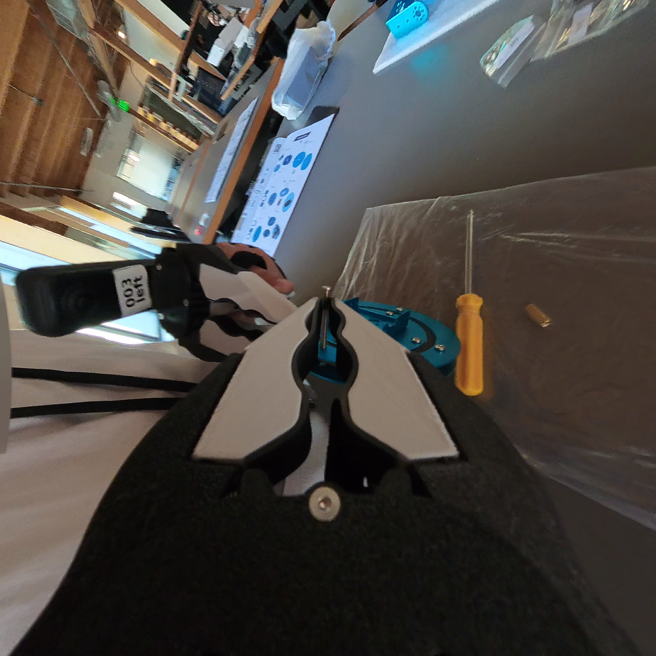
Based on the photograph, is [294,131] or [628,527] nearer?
[628,527]

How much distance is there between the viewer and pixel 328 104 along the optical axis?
522mm

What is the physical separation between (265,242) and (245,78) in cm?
307.4

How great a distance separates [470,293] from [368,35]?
1.829ft

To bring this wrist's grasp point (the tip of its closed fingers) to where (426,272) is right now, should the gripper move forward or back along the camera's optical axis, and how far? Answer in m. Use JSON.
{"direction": "forward", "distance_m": 0.091}

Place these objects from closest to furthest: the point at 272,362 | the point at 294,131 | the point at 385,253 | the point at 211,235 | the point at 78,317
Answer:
the point at 272,362 → the point at 78,317 → the point at 385,253 → the point at 294,131 → the point at 211,235

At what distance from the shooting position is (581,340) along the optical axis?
0.496 feet

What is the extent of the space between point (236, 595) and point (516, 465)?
0.198 feet

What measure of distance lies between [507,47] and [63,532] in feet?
1.529

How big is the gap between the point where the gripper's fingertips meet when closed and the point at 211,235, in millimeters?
1093

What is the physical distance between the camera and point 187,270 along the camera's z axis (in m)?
0.213

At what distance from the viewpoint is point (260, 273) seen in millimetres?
216

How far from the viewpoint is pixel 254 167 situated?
1.092 meters

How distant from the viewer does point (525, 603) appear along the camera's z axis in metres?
0.040

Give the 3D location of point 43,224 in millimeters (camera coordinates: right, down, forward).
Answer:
(-4183, -1517, 4052)

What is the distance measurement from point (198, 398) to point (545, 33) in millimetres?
360

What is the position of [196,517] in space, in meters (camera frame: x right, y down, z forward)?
(-0.024, 0.034, 0.049)

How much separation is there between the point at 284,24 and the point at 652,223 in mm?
2463

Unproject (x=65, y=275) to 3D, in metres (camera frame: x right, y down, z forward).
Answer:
(-0.167, -0.034, 0.175)

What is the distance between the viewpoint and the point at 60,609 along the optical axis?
0.043 meters

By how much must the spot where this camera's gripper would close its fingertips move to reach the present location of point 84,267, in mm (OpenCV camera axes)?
(-165, -26, 36)

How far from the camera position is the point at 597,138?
17.3 cm

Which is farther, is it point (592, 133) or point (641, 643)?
point (592, 133)

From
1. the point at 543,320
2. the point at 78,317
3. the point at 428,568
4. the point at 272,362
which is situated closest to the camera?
the point at 428,568

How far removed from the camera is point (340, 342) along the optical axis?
0.334ft

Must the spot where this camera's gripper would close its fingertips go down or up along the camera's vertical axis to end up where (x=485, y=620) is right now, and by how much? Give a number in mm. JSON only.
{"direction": "down", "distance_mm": 56}

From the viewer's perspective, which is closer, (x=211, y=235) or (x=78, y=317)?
(x=78, y=317)
